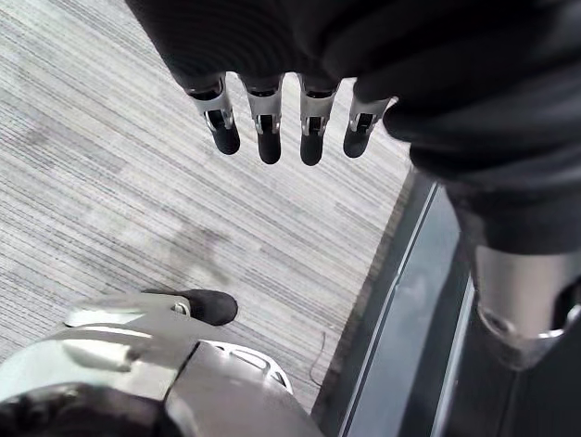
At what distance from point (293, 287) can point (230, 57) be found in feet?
1.871

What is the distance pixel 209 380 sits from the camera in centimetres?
13.2

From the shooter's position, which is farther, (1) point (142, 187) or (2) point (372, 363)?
(1) point (142, 187)

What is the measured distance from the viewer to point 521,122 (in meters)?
0.047

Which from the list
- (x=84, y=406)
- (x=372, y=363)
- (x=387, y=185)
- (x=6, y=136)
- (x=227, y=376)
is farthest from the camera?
(x=387, y=185)

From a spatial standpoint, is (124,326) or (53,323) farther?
(53,323)

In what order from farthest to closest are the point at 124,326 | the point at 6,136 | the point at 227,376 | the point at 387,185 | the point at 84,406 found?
the point at 387,185
the point at 6,136
the point at 124,326
the point at 227,376
the point at 84,406

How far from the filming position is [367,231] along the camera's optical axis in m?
0.692

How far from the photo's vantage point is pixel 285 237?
634 millimetres

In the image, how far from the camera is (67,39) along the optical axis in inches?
23.29

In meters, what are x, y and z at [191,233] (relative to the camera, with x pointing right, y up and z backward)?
(-0.199, -0.031, -0.583)

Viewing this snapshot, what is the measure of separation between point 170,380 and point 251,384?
0.037 m

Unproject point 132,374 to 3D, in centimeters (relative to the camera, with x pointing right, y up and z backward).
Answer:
(-7.0, -6.9, -12.8)

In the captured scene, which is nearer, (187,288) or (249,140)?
(187,288)

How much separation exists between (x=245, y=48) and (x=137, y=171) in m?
0.581

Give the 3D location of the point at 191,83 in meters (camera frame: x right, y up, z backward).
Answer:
(-0.035, 0.048, -0.104)

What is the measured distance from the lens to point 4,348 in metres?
0.475

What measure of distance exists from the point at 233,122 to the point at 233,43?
0.082 metres

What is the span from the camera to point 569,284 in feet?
0.211

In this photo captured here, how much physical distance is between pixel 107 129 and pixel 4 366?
55.0 centimetres

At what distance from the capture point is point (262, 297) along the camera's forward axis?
596 millimetres

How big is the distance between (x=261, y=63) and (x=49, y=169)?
0.629 m

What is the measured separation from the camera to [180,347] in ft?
0.518
